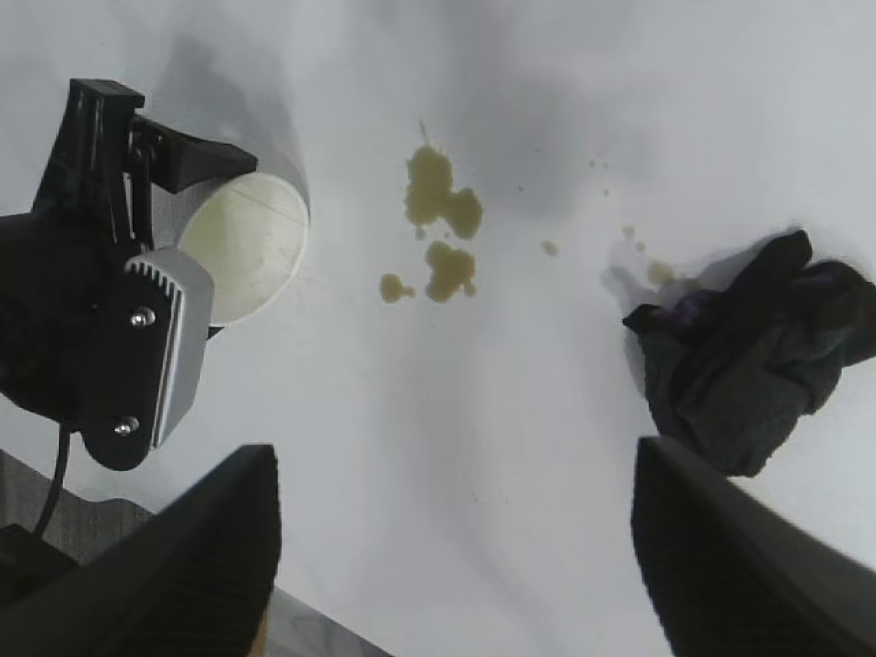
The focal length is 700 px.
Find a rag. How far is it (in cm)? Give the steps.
Position in the image: (753, 356)
Edge pixels: (658, 429), (826, 260)
Size in pixels = √((826 - 658)² + (429 - 260)²) = 238 px
Physical size ≈ 9.3 cm
Distance = focal length · physical size / size in pixels = 700 · 9.3 / 238 = 27.4 cm
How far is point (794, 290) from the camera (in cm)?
27.1
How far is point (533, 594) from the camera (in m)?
0.367
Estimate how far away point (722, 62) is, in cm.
28.6
